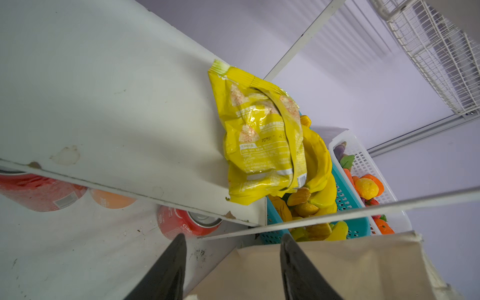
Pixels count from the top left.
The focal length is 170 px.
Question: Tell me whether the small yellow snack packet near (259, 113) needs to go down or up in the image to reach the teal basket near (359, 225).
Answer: down

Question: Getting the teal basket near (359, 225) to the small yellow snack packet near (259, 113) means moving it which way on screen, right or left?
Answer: left

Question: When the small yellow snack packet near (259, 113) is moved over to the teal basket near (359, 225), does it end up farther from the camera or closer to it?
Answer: farther

